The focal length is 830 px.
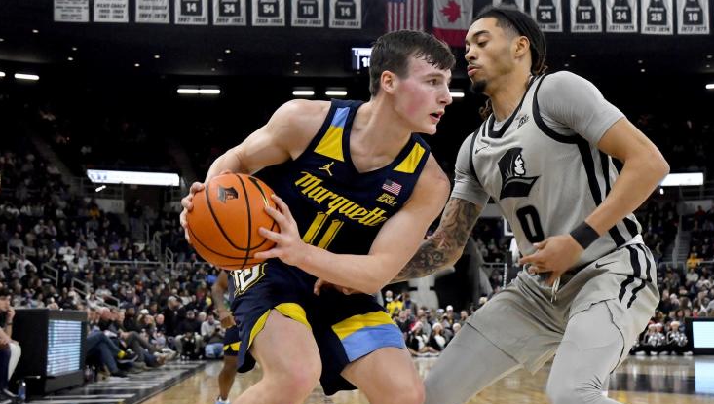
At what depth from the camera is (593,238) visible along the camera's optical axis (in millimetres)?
3129

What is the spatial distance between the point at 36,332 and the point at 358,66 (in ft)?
55.1

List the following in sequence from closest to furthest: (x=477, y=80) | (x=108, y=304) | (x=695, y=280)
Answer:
1. (x=477, y=80)
2. (x=108, y=304)
3. (x=695, y=280)

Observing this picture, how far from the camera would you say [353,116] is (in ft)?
11.7

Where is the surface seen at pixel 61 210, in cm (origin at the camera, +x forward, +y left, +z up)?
(2786, 973, -29)

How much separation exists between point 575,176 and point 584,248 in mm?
398

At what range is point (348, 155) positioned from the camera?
3464 mm

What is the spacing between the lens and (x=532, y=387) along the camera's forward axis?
12.0m

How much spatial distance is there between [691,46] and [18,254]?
2190 centimetres

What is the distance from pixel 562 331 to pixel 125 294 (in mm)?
19605

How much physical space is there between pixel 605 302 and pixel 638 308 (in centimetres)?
18

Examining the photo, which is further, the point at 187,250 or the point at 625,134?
the point at 187,250

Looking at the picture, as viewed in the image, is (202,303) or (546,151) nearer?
(546,151)

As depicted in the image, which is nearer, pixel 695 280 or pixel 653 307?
pixel 653 307

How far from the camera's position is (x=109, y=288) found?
2241cm

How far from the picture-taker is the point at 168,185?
34662mm

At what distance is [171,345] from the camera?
63.0ft

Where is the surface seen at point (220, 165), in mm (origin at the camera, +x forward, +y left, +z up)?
(3393, 552, 146)

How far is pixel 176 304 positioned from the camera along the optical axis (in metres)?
20.2

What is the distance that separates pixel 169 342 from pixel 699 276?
658 inches

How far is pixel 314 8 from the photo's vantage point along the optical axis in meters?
21.6

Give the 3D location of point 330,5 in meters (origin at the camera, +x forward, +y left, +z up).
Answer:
(21.69, 0.68, 5.12)

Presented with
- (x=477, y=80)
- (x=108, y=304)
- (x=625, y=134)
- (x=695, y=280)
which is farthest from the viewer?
(x=695, y=280)
